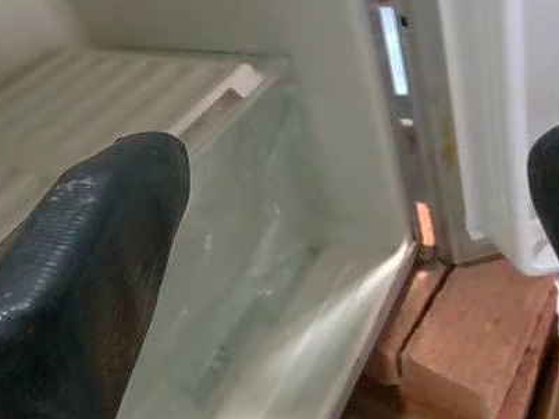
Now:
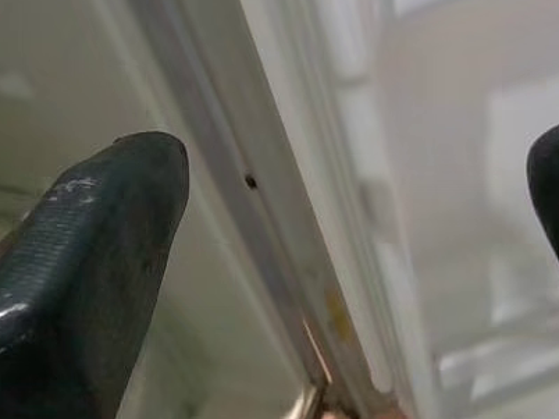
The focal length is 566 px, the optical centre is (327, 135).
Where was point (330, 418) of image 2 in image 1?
[423, 273]
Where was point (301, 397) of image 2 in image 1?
[403, 247]
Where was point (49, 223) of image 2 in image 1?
on the gripper
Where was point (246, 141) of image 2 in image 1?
out of view
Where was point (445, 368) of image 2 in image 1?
hidden
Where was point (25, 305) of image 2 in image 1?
on the gripper
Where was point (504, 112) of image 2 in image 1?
out of view
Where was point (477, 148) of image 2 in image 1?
out of view
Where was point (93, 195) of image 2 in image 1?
on the gripper
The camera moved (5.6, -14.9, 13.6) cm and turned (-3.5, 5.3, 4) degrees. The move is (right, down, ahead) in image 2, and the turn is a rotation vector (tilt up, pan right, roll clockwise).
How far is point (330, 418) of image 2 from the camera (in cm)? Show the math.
Match in image 1: (423, 273)
Lens distortion: small
Without the rotation = (423, 273) rotated by (3.5, -5.3, -4) degrees = (377, 230)
Disparity in y = 230 - 418 = -188 px
Pixels from centre = 230 - 135 = 95 px
Depth = (focal length * move down - pixels from centre * move ahead) / disparity = (566 * (-14.9) - 95 * 13.6) / (-188) = (-8433.4 - 1292) / (-188) = -9725.4 / (-188) = 51.7 cm
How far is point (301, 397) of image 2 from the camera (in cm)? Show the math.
Match in image 1: (403, 247)
Lens distortion: small
Without the rotation = (403, 247) rotated by (3.5, -5.3, -4) degrees = (356, 207)
Disparity in y = 207 - 397 = -190 px
Pixels from centre = 207 - 135 = 72 px
Depth = (focal length * move down - pixels from centre * move ahead) / disparity = (566 * (-14.9) - 72 * 13.6) / (-190) = (-8433.4 - 979.2) / (-190) = -9412.6 / (-190) = 49.5 cm
